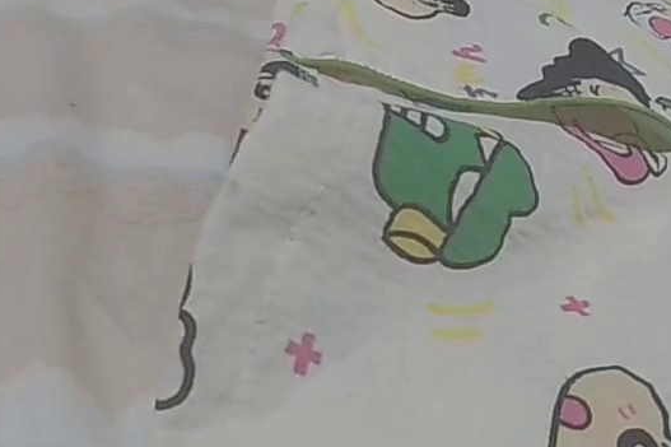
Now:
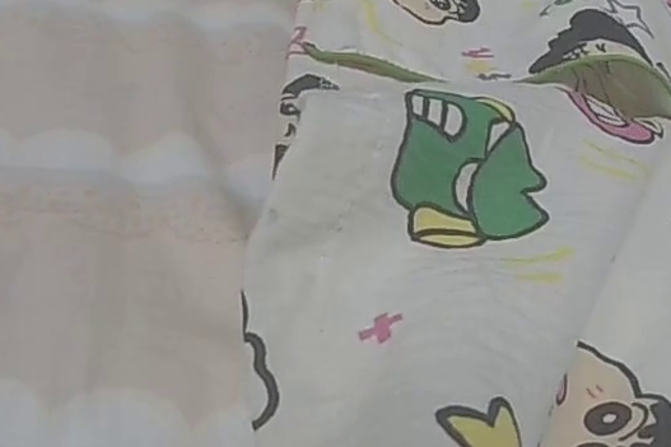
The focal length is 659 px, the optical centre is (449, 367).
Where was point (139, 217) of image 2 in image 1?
out of view
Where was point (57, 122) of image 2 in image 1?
out of view
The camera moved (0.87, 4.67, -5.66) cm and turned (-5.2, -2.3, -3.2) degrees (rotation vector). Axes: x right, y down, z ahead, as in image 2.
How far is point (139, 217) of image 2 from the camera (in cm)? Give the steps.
Match in image 1: out of view, so can't triangulate
Depth ≈ 15.1 cm
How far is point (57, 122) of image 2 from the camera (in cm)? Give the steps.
Match in image 1: out of view, so can't triangulate
Depth ≈ 15.9 cm
